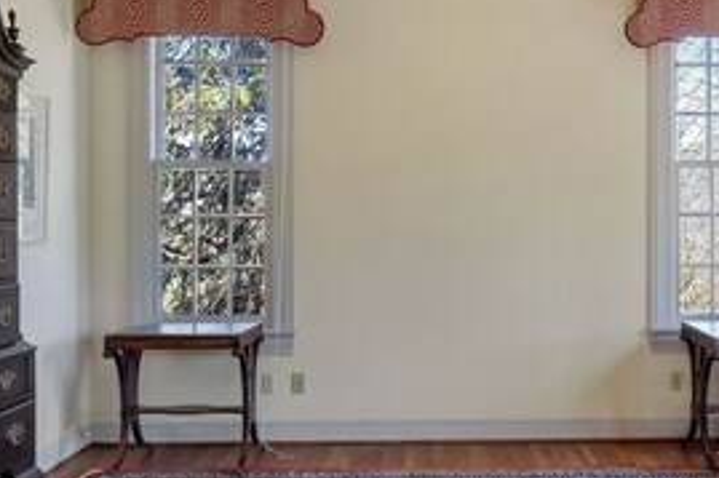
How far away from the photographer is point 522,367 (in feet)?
13.7

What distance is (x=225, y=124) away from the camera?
14.5 ft

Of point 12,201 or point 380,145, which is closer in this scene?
point 12,201

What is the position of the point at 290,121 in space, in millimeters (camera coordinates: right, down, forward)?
(-363, -654, 4284)

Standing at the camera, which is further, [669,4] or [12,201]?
[669,4]

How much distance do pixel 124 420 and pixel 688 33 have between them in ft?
12.0

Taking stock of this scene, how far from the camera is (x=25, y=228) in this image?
3683 millimetres

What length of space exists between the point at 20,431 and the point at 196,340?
4.10 feet

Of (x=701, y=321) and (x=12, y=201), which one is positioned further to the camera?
(x=701, y=321)

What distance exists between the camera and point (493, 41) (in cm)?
418

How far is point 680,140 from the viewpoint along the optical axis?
4172mm

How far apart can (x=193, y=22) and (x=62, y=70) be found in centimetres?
72

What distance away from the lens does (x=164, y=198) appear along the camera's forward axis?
4480mm

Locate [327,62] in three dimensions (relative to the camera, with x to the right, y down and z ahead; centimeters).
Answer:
(-15, -99, 427)

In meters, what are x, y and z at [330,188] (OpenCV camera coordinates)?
(-0.14, -0.28, 4.27)

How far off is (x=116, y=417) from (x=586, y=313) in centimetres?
273

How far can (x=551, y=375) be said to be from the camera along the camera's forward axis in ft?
13.6

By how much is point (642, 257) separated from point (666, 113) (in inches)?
32.6

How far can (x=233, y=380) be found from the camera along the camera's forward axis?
14.2 ft

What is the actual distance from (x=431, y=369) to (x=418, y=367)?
0.08 m

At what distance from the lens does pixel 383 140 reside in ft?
13.9
